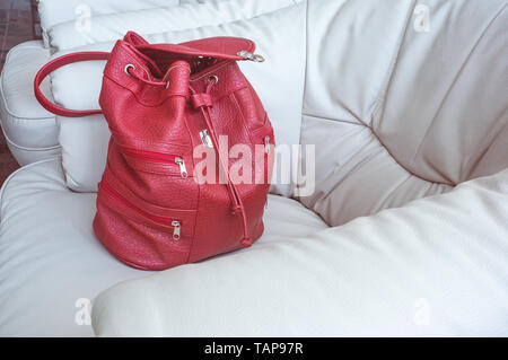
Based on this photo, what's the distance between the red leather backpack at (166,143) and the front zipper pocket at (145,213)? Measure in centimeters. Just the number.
11.6
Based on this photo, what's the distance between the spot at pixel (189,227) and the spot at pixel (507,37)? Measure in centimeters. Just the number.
53.3
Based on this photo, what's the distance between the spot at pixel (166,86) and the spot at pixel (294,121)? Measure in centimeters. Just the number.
31.8
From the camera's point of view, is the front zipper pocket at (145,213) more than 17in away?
yes
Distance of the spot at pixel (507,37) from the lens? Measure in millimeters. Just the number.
970
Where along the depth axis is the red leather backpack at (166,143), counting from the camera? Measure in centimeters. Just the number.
93.9
